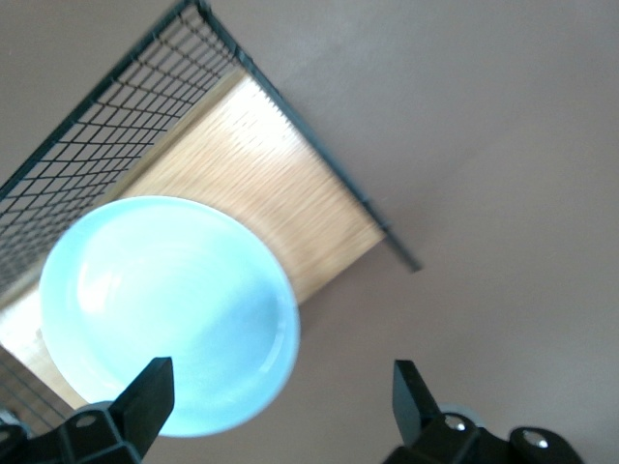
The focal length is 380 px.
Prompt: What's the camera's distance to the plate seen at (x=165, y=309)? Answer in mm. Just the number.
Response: 271

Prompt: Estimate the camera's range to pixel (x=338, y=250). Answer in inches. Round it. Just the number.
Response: 11

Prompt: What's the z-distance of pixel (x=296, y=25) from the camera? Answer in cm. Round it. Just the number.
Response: 38

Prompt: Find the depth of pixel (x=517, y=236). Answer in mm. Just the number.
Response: 413

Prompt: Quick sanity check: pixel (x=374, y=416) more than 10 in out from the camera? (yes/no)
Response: yes

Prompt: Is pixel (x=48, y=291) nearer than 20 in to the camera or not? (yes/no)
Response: yes

